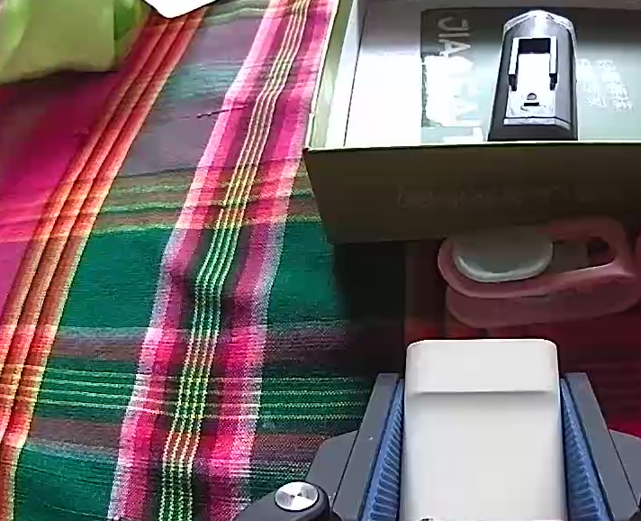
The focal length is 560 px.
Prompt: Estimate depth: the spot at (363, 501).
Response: About 8 centimetres

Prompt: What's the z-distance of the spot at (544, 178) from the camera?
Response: About 13 centimetres

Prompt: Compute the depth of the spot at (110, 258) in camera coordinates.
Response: About 18 centimetres

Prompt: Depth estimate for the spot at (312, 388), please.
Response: About 14 centimetres

